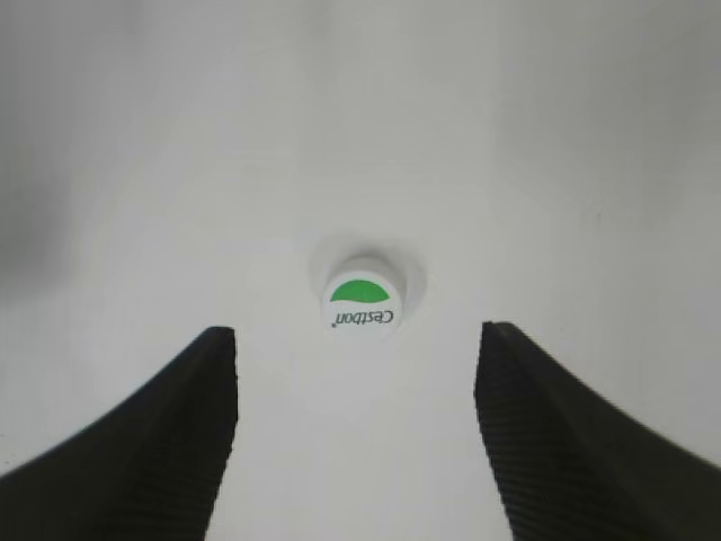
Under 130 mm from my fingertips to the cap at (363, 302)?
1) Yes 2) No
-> 1) Yes
